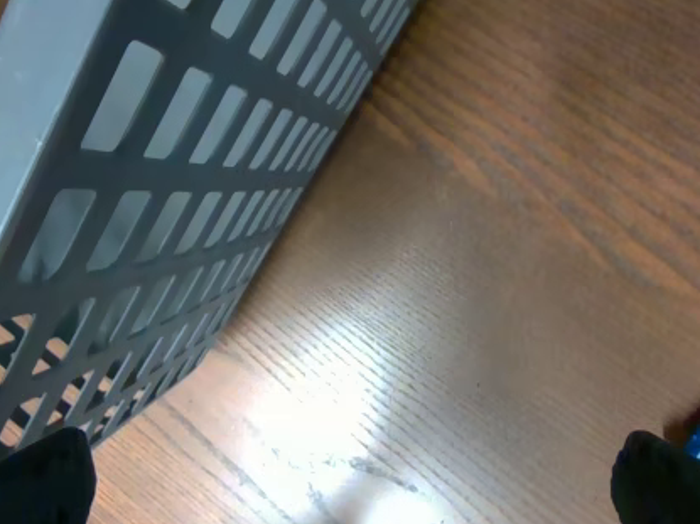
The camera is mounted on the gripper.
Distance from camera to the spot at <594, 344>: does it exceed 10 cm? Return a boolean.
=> True
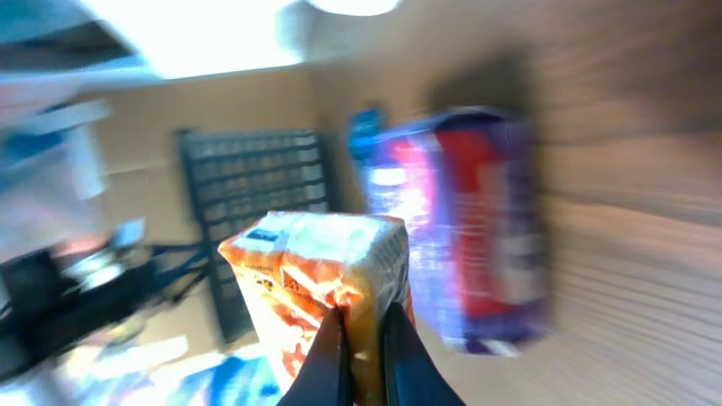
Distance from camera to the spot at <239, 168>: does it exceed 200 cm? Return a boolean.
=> False
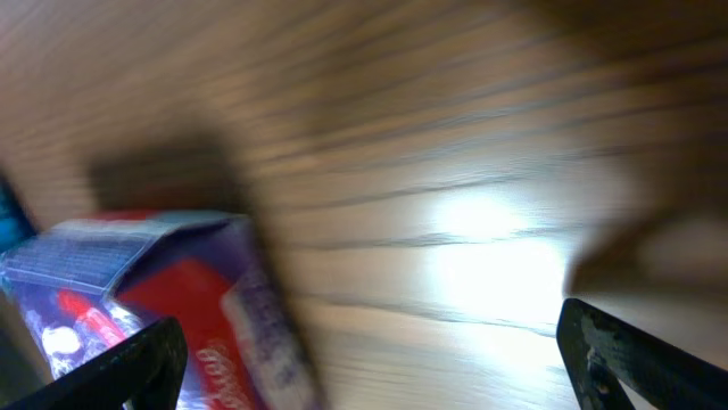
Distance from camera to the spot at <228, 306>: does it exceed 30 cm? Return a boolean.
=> False
